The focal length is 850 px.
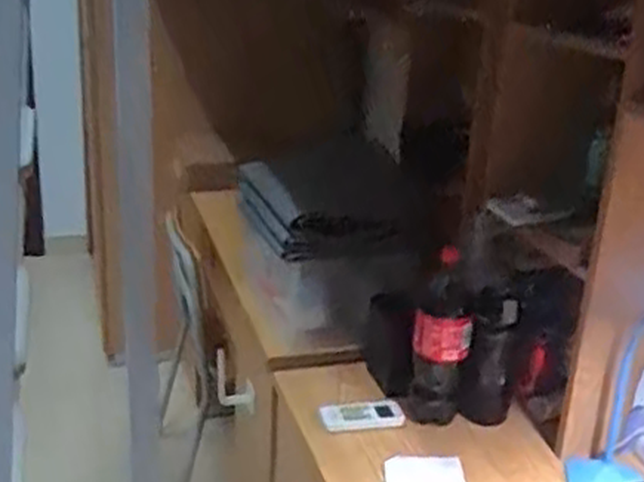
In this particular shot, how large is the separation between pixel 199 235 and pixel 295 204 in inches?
26.38

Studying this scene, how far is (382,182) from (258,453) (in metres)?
0.621

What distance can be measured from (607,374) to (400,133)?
1.585 ft

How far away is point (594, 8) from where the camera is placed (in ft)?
4.129

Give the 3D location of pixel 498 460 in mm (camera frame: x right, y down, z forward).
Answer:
(262, 327, 1273)

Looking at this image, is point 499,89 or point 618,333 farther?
point 499,89

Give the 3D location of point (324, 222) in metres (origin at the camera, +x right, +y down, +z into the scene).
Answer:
(0.005, -0.030, 1.394)

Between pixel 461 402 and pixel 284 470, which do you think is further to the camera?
pixel 284 470

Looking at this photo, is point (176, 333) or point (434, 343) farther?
point (176, 333)

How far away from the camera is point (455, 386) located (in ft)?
4.102

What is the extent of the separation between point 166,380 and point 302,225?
1.039m

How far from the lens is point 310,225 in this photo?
4.514 feet

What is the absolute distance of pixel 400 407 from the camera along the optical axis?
1.241 m

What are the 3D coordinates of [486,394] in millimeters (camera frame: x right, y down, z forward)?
(245, 229, 1277)

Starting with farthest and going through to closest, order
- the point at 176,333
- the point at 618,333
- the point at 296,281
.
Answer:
the point at 176,333
the point at 296,281
the point at 618,333

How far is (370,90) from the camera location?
128.2 cm

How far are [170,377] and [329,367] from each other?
938 mm

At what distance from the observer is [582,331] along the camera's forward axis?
116.7cm

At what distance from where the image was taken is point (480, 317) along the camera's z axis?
4.064 feet

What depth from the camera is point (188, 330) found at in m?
2.054

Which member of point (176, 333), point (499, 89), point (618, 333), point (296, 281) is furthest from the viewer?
point (176, 333)

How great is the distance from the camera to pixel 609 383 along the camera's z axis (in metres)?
1.180

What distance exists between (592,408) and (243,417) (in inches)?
27.50
